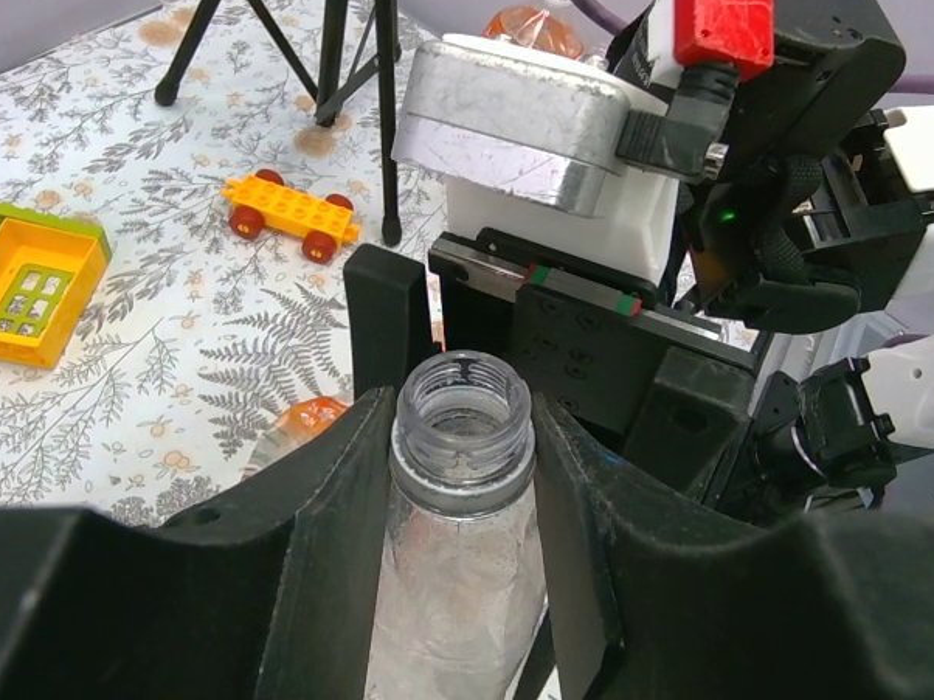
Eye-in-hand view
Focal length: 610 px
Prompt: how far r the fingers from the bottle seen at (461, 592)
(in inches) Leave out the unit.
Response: 1.7

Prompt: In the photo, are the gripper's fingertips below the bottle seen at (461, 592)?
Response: no

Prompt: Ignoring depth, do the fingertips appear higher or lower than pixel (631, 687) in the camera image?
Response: higher

